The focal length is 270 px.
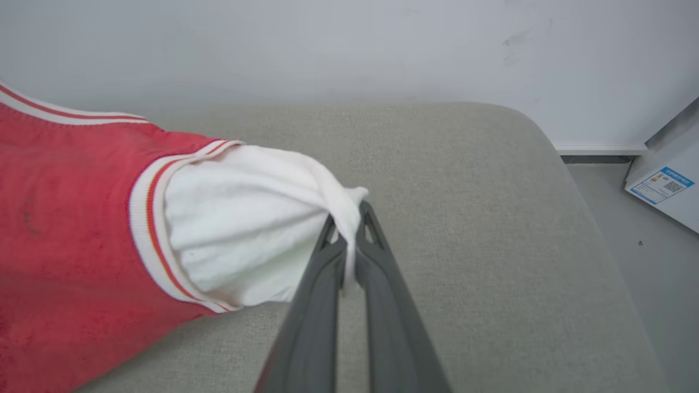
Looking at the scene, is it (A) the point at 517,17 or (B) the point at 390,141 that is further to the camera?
(A) the point at 517,17

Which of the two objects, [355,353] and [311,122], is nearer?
[355,353]

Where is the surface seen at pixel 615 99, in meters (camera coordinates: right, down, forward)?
(0.627, -0.220, 0.595)

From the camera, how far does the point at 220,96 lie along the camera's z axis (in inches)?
23.04

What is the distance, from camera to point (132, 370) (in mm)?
214

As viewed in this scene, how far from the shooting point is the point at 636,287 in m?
0.595

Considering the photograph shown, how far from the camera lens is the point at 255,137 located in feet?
1.190

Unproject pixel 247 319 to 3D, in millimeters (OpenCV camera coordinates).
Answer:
(-90, 113, 235)

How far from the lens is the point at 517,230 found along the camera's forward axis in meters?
0.290

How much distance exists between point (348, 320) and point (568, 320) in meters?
0.209

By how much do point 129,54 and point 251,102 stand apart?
240 mm

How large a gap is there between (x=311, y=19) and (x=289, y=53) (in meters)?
0.077

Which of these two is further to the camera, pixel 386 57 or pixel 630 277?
pixel 630 277

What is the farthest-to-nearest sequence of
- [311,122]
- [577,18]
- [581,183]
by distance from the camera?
[581,183] > [577,18] > [311,122]

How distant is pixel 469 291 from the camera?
0.829 ft

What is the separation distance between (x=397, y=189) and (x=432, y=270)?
0.099m

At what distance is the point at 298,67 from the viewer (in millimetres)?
532

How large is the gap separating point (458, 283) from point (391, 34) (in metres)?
0.439

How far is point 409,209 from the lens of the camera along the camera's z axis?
298mm

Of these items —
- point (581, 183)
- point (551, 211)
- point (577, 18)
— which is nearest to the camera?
point (551, 211)

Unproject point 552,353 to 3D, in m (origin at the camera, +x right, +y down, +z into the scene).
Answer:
(0.182, 0.144, 0.228)

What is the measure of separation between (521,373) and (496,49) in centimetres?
53.2

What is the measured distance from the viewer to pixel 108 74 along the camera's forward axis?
0.534m
